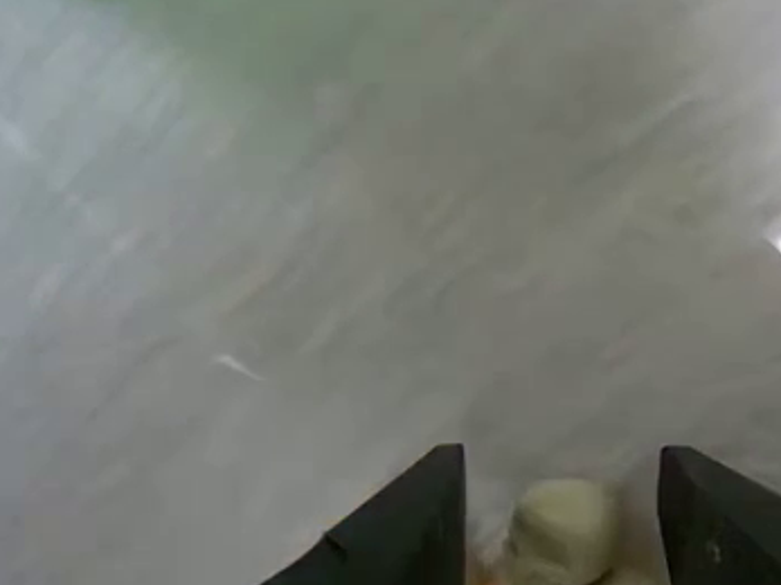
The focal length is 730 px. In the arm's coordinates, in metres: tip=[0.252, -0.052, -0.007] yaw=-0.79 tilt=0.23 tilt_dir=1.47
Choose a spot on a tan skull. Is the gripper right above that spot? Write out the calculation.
Tan skull: pixel (559, 545)
Going straight down, the gripper lands at: (566, 478)
Gap right in the image: about -0.001 m
Gap up in the image: about -0.008 m
Image right, in the arm's axes = (cos(yaw), sin(yaw)) = (cos(-0.79), sin(-0.79)) = (0.704, -0.710)
Image up, in the arm's axes = (-sin(yaw), cos(yaw)) = (0.710, 0.704)
Move = gap right * image right + gap up * image up = -0.001 * (0.704, -0.710) + (-0.008) * (0.710, 0.704) = (-0.006, -0.005) m
New position = tip + move = (0.252, -0.052) + (-0.006, -0.005) = (0.246, -0.057) m
Length of the move = sqrt((-0.006)^2 + (-0.005)^2) = 0.008 m
Lined up (within 0.02 m)? 0.008 < 0.02, so yes
